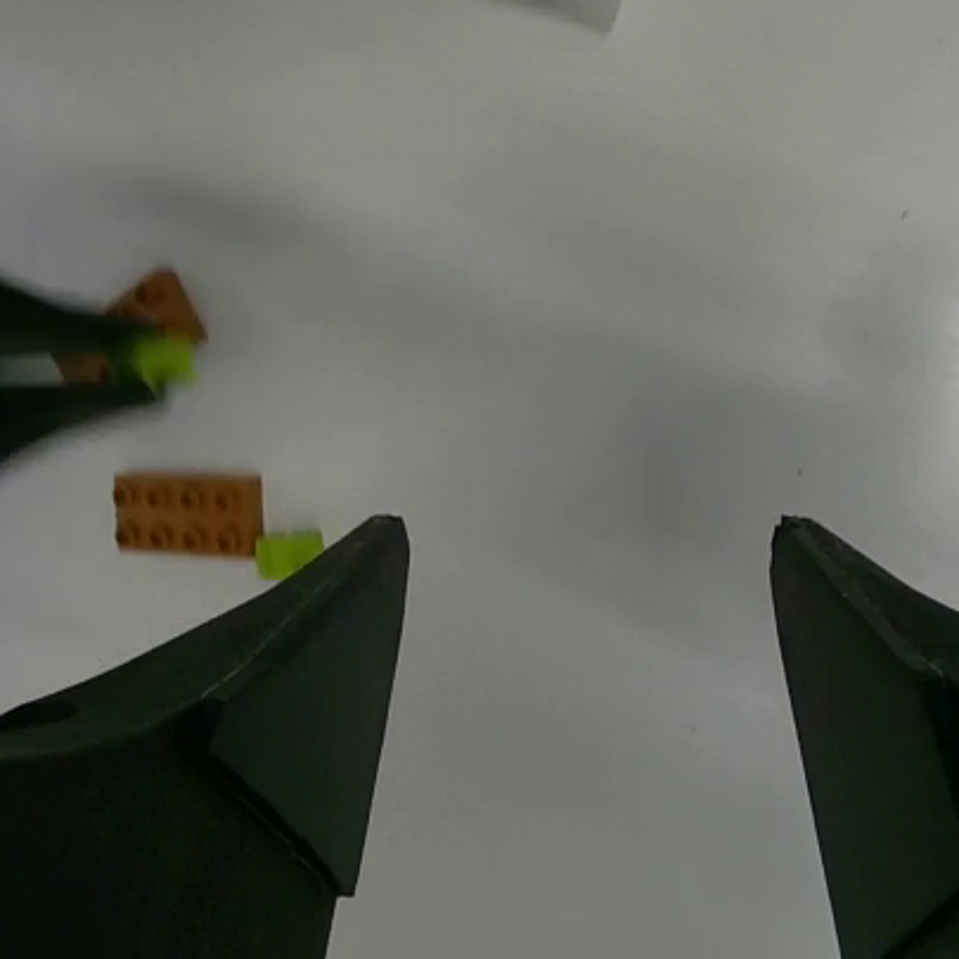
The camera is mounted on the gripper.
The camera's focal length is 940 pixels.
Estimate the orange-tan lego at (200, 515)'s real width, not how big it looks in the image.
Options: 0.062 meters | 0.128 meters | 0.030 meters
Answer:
0.030 meters
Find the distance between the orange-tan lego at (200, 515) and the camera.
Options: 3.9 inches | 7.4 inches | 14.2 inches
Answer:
14.2 inches
